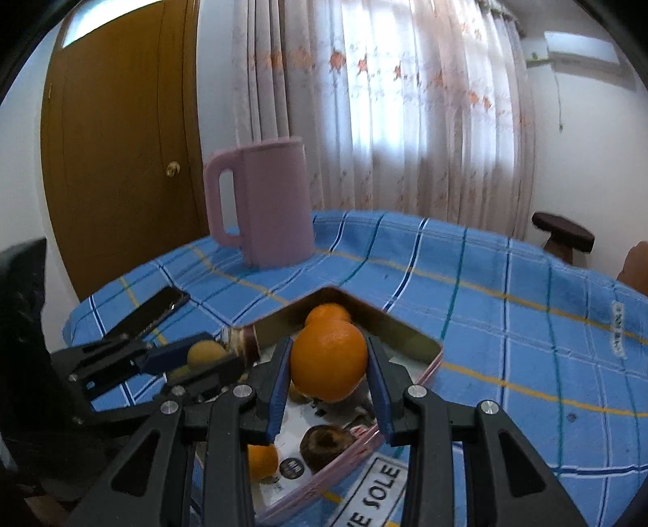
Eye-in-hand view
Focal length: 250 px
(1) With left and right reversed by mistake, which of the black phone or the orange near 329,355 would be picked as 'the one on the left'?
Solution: the orange
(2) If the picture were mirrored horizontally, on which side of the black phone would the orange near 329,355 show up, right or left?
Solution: left
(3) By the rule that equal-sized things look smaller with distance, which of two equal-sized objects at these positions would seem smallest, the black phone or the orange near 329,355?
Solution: the black phone
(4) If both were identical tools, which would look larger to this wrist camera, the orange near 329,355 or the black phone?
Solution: the orange
